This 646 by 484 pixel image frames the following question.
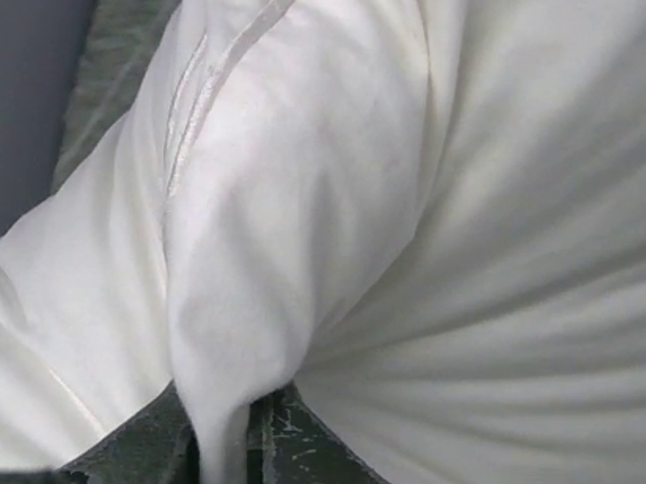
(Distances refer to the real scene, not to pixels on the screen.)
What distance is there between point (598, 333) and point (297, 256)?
84 millimetres

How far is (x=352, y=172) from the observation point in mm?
119

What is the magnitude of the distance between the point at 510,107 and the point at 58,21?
454 mm

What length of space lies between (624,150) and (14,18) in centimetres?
43.5

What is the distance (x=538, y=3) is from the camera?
0.14 m

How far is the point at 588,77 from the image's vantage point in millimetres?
141

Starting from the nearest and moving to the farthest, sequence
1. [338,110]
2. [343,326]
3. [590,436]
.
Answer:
[338,110], [343,326], [590,436]

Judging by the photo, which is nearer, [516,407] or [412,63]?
[412,63]

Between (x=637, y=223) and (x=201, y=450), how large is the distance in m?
0.11

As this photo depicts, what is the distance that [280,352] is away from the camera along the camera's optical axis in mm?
107

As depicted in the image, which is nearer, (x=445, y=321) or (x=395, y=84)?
(x=395, y=84)

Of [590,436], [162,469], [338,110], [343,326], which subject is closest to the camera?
[162,469]

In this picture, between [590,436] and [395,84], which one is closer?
[395,84]

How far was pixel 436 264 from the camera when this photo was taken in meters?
0.14

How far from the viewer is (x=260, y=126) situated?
0.11 meters

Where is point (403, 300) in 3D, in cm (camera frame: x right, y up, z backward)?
(1.7, -1.3, -14.6)

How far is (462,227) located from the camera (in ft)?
0.47

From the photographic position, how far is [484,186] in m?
0.14

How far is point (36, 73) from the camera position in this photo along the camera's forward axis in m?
0.49

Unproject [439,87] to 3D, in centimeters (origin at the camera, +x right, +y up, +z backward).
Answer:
(2.2, 2.9, -13.3)

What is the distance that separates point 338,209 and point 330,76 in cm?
2.3

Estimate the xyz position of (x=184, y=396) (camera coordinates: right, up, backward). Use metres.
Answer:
(-0.021, -0.023, -0.101)

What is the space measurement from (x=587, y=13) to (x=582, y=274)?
55 mm
